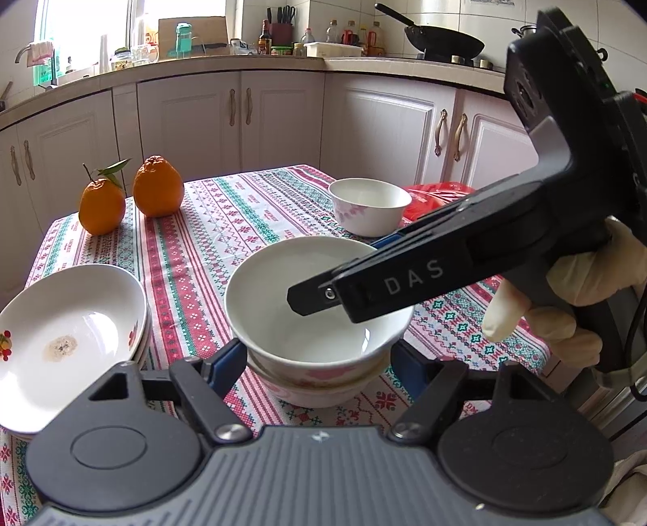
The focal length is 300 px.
hey which is further back, the top bowl near (x=269, y=317) or the spot at pixel (x=243, y=134)
The spot at pixel (x=243, y=134) lies farther out.

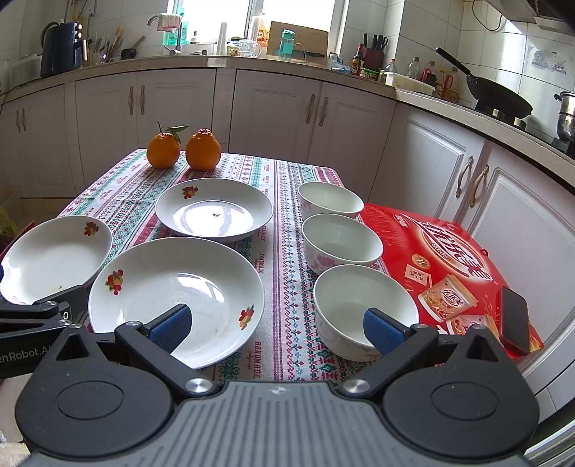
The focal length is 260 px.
hey which is further back, the red box near (x=449, y=266) or the spot at pixel (x=272, y=276)
The red box near (x=449, y=266) lies farther out.

